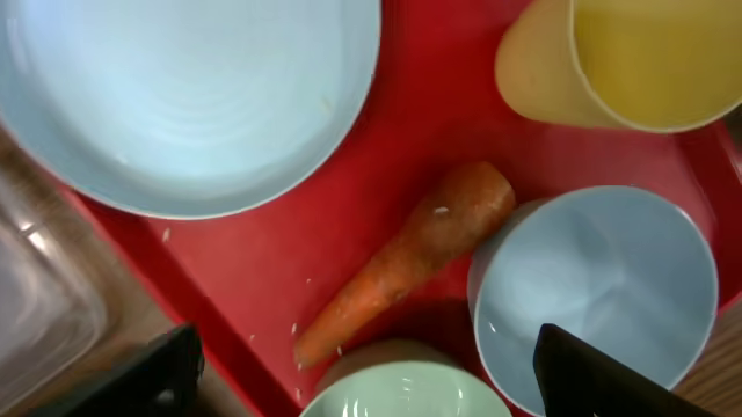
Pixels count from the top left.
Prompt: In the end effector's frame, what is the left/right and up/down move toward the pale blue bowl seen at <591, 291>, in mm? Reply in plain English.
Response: Aligning the claw with the pale blue bowl seen at <591, 291> in the gripper frame takes 131 mm to the right and 68 mm down.

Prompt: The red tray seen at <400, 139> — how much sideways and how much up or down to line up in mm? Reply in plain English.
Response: I'd say 16 mm to the right and 17 mm up.

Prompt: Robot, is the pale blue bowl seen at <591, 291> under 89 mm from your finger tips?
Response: no

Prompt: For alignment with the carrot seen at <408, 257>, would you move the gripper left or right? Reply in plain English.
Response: Right!

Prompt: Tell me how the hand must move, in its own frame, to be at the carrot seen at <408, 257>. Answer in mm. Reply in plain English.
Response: The fingertips will meet the carrot seen at <408, 257> after a gripper-frame move of 18 mm to the right, 27 mm down and 80 mm forward.

